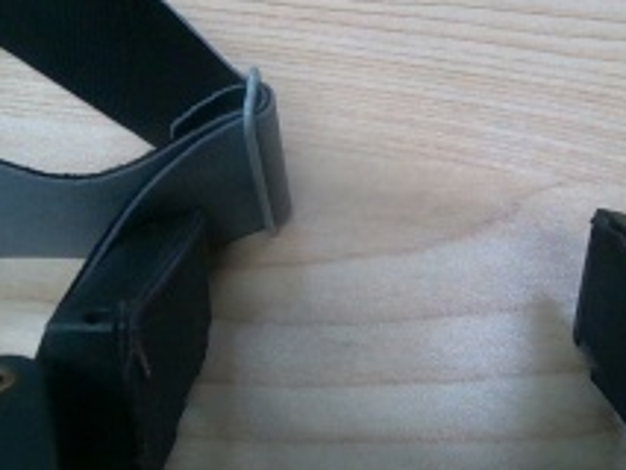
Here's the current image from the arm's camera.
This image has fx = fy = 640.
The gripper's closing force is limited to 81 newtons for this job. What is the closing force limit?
81 newtons.
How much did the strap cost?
I can't tell from the photo.
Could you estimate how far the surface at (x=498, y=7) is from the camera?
Close to 14.6 cm.
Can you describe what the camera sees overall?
A dark strap, looped through a thin metal buckle or ring, lies on a pale surface with wood grain. Dark gripper fingers come in from the lower left and the right edge. The left one is touching or very close to the strap.
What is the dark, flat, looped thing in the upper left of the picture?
A strap or belt.
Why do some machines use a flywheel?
A flywheel stores spinning energy and helps keep the machine's speed steady.
